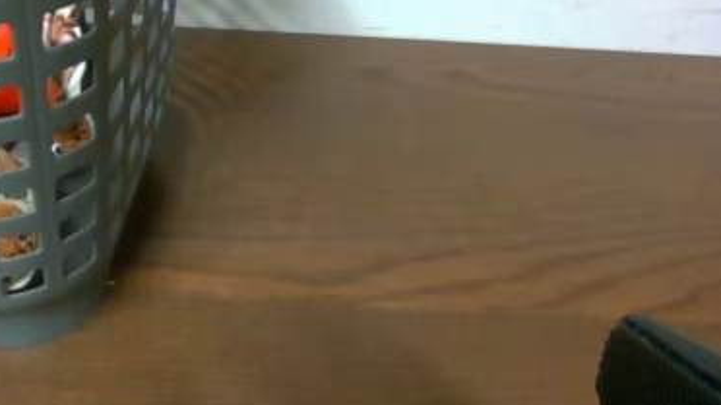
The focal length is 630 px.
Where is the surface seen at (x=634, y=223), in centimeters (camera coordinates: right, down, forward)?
(17.0, 1.2, 42.8)

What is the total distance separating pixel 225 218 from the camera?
1.245 feet

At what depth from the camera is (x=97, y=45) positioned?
0.209m

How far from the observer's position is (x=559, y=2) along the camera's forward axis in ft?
2.026

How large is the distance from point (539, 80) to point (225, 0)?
0.980ft

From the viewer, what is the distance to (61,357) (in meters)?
0.285

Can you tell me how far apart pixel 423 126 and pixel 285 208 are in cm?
15.1

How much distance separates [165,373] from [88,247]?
0.226 feet

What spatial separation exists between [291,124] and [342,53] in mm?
142

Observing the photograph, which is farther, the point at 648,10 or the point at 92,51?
the point at 648,10

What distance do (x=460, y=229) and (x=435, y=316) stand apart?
7.7 cm

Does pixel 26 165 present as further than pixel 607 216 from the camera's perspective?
No

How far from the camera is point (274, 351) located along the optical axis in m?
0.307

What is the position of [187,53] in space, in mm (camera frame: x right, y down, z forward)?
(-159, -136, 552)

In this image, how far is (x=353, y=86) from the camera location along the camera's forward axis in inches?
21.04

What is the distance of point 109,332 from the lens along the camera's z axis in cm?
30.1

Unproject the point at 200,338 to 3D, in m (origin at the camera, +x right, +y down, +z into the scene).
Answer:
(-0.079, 0.066, 0.306)

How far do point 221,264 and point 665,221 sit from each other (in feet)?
0.930

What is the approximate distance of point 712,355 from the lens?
8.6 cm

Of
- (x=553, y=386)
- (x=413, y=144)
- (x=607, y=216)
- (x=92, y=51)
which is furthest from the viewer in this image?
(x=413, y=144)

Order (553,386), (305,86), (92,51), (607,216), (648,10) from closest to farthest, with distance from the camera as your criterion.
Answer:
(92,51), (553,386), (607,216), (305,86), (648,10)

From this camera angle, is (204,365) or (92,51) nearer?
(92,51)

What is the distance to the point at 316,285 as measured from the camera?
13.63 inches
